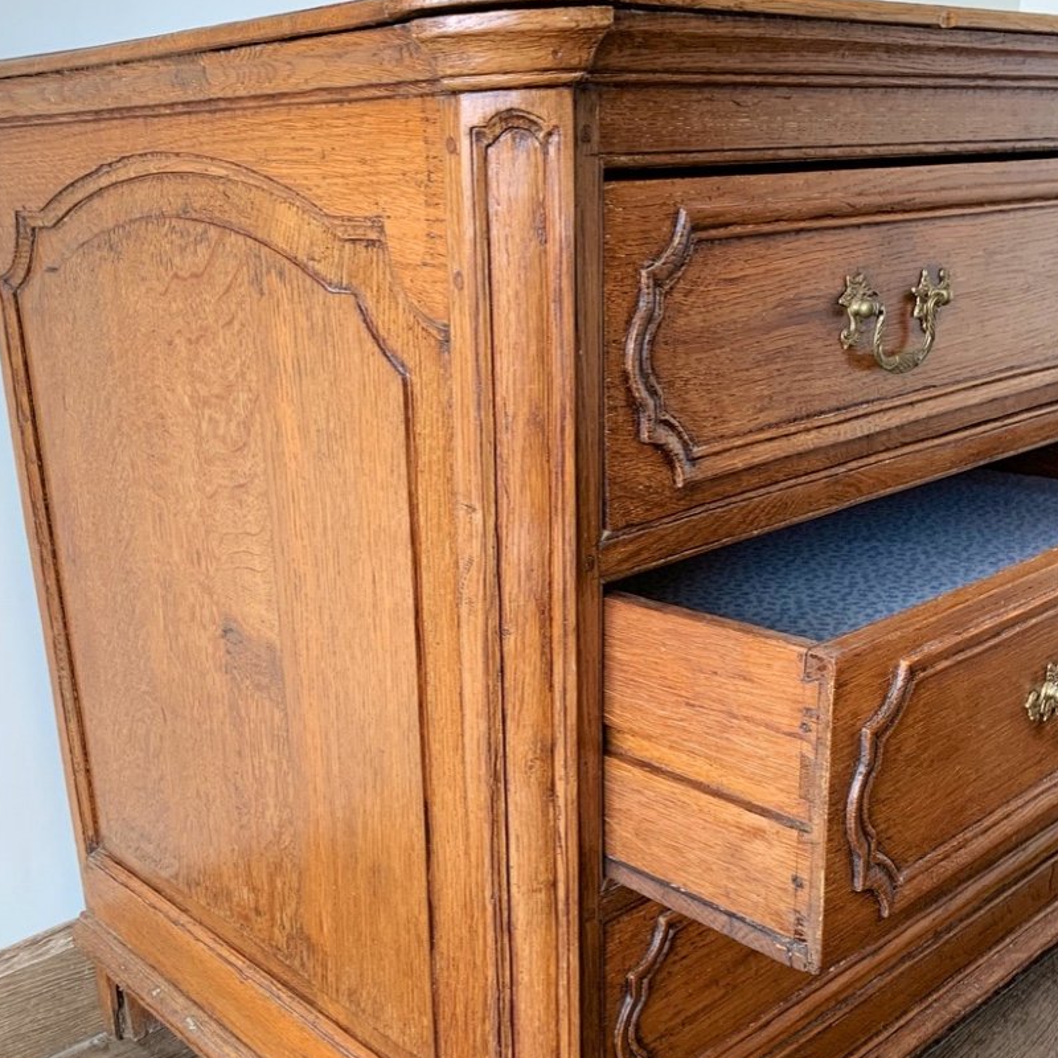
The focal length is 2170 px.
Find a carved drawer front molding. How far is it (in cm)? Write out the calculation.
Pixel: (642, 352)
Opposite edges: (673, 482), (680, 209)
Size in the image = √((680 − 673)² + (482 − 209)²) = 273 px
Real size ≈ 14.9 cm
Depth = focal length × real size ÷ size in the image = 2170 × 14.9 ÷ 273 = 118.4 cm
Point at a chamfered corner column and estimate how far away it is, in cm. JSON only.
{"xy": [537, 794], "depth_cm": 124.8}
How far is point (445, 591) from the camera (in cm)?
125.6
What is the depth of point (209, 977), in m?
1.646
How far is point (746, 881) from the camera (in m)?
1.210
